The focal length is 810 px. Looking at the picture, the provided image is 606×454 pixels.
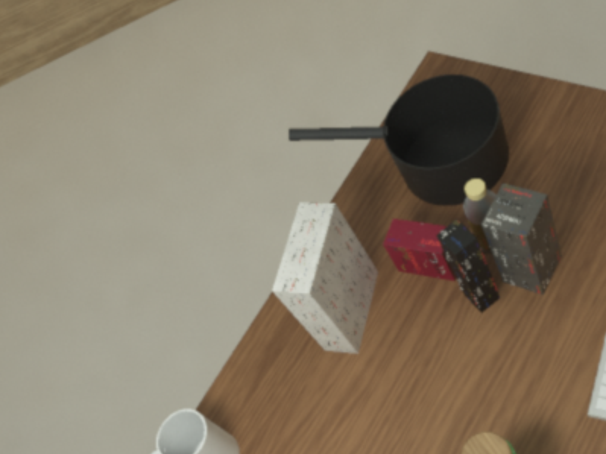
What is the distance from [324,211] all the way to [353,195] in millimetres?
287

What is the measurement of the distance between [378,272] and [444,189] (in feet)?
0.589

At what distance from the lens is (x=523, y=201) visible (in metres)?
1.132

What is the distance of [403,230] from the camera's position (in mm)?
1290

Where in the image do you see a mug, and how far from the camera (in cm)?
[187, 439], 130.1 cm

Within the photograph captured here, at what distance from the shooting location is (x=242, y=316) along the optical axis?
2.529 m

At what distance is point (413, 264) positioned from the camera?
1.314 metres

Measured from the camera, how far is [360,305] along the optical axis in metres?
1.311

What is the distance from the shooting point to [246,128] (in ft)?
9.726

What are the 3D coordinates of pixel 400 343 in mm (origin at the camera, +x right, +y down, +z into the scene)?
(157, 188, 1288)

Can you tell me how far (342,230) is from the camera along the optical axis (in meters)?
1.237

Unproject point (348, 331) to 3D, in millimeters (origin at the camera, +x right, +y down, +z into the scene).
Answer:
(73, 165, 1269)

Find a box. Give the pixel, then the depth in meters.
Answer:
[418,249], 1.260 meters

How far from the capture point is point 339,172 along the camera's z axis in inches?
105.90
